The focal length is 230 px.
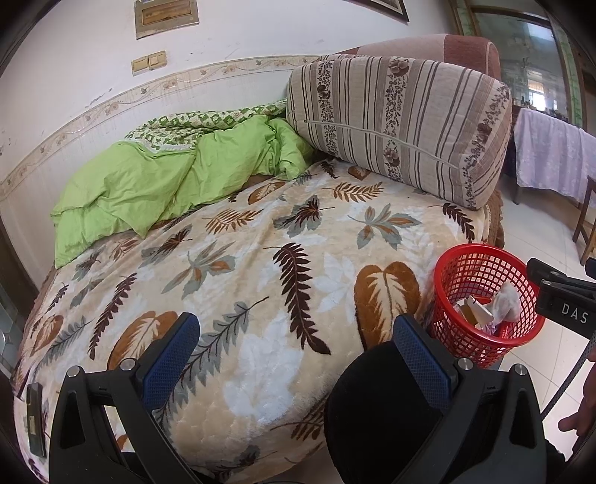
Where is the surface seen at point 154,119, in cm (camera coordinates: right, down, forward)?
(-61.9, -55.7, 73.3)

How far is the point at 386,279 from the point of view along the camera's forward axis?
0.313 metres

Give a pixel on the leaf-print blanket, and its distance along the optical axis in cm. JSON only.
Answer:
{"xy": [261, 268], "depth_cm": 37.8}

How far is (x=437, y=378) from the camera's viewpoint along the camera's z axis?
6.1 cm

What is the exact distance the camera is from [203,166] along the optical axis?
0.717 m

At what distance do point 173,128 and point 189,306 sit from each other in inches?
32.14

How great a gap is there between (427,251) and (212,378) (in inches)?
14.66

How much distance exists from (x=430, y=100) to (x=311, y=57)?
41.54 inches

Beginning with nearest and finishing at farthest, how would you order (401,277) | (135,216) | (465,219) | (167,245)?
(401,277)
(465,219)
(167,245)
(135,216)

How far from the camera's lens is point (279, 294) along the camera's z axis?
318mm

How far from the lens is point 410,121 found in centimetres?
44.0

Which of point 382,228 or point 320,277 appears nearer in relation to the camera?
point 320,277

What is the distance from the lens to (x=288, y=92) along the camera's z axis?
2.378 ft

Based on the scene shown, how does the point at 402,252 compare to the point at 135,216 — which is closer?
the point at 402,252

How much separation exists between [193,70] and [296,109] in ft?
1.923

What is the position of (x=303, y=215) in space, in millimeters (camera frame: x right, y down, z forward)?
(14, -75, 519)

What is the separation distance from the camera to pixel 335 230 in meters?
0.441

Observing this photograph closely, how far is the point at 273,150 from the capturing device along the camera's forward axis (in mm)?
825
